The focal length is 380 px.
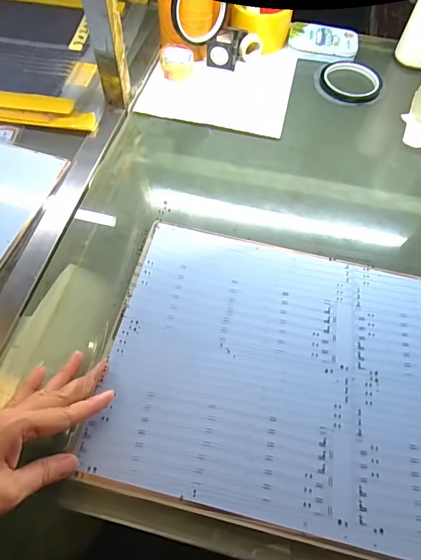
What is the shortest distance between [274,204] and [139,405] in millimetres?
279

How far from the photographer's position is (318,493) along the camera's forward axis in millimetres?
309

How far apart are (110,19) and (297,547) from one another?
0.56 meters

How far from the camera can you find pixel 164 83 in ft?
1.85

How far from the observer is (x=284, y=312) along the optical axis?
389mm

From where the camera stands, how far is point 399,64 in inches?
24.72

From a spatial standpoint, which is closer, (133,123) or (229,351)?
(229,351)

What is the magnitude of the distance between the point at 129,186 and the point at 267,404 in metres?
0.30

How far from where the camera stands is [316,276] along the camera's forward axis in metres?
0.41

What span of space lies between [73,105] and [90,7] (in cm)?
13.2

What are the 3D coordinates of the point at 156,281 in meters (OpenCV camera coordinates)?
(-0.054, 0.001, 0.373)

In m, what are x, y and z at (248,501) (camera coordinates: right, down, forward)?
(0.031, 0.180, 0.306)

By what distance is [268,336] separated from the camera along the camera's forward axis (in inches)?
14.67

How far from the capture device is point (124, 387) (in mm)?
342

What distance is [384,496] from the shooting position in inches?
12.16

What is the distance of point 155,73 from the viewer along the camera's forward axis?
1.890 feet

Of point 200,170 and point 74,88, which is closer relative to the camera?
point 200,170

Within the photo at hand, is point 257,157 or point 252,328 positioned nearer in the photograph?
point 252,328

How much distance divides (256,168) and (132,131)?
180mm

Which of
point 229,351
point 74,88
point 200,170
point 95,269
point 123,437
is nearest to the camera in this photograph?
point 123,437

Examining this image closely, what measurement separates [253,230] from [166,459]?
0.25 m

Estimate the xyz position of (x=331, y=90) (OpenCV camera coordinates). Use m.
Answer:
(0.184, -0.288, 0.572)

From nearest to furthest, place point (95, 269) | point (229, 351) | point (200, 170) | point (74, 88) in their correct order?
point (229, 351)
point (95, 269)
point (200, 170)
point (74, 88)
